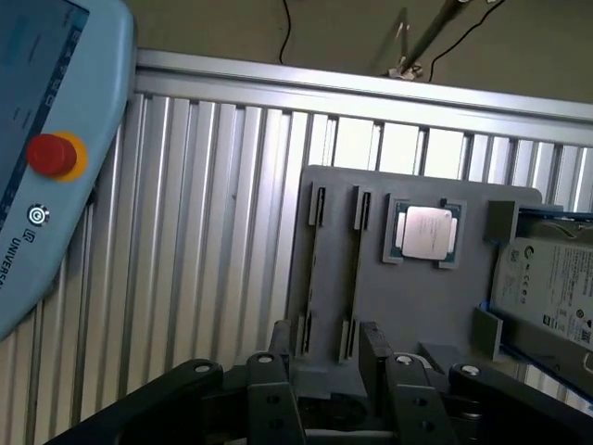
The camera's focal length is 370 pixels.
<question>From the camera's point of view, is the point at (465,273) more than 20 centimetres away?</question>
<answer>yes</answer>
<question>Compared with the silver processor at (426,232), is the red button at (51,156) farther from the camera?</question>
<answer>no</answer>
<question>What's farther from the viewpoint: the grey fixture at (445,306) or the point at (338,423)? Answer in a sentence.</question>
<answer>Out of the grey fixture at (445,306) and the point at (338,423), the one further from the camera is the grey fixture at (445,306).</answer>
